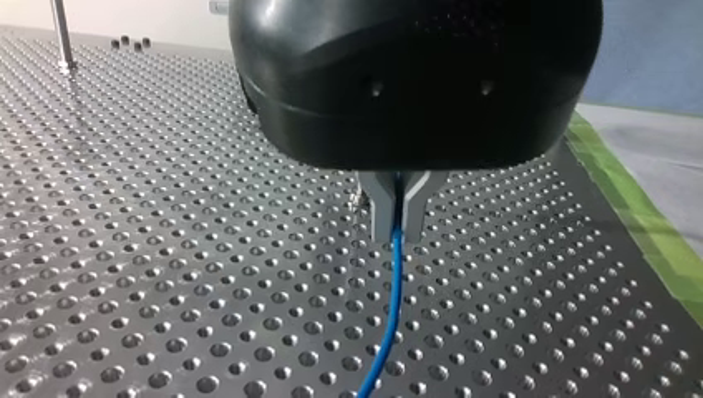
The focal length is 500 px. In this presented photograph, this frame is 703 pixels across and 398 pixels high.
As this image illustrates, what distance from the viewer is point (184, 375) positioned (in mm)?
218

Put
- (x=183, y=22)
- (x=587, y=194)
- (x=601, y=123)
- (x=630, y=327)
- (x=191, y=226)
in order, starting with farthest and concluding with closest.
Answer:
(x=183, y=22) → (x=601, y=123) → (x=587, y=194) → (x=191, y=226) → (x=630, y=327)

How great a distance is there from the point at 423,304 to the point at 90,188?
0.239m

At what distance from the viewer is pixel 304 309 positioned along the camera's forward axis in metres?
0.262

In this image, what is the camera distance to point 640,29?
3.099 feet

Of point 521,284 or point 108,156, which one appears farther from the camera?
point 108,156

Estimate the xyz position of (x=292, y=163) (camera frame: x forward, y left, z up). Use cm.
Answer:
(41.8, 5.4, 4.3)

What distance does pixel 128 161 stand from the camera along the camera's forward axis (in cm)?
39.1

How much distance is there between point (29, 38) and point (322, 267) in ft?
2.010

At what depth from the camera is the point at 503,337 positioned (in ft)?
0.852

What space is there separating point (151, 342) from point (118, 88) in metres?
0.387

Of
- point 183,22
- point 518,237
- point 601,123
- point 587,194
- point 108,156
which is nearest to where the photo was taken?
point 518,237

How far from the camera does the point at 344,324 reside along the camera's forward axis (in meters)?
0.255

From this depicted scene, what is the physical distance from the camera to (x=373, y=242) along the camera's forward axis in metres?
0.324

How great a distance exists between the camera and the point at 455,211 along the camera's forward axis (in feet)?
1.226

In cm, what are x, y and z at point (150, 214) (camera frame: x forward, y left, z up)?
(32.5, 13.3, 0.0)

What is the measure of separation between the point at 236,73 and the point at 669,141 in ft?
1.726

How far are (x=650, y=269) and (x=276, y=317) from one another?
248 millimetres

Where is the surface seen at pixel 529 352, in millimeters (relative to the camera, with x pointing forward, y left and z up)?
(253, -86, -69)

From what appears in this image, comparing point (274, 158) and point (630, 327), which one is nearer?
point (630, 327)

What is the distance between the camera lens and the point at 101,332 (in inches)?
9.22

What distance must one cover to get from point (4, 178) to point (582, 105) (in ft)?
2.157

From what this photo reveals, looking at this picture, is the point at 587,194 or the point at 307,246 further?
the point at 587,194
